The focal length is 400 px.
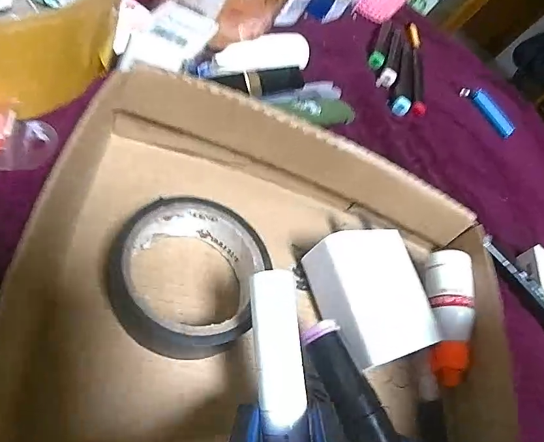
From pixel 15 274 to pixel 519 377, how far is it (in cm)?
29.2

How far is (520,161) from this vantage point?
45.4cm

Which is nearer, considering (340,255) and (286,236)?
(340,255)

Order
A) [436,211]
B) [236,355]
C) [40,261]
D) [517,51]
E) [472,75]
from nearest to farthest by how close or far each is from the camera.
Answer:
[40,261] < [236,355] < [436,211] < [472,75] < [517,51]

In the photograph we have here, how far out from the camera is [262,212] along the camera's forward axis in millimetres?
187

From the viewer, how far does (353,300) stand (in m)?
0.151

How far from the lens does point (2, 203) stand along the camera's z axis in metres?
0.136

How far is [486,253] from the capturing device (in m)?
0.204

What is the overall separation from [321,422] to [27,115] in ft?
0.584

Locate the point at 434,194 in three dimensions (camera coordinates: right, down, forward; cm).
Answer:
(8.6, -1.7, 20.3)

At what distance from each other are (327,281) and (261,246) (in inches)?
1.22

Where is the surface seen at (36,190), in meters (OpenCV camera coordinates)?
(-0.097, -0.018, 0.146)

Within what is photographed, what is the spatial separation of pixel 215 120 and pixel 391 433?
0.144 m

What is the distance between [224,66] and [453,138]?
245 mm

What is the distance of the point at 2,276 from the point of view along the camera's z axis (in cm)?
12.2

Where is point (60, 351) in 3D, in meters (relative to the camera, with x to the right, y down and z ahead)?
(-0.072, 0.040, 0.116)

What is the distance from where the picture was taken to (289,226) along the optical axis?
19.0 cm

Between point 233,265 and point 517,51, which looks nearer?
point 233,265

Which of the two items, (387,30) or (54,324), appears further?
(387,30)

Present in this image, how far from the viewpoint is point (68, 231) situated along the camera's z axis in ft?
0.451

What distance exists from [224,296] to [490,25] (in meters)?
5.319

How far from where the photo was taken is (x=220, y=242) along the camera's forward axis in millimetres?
160

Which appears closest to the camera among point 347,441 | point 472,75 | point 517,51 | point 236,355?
point 347,441
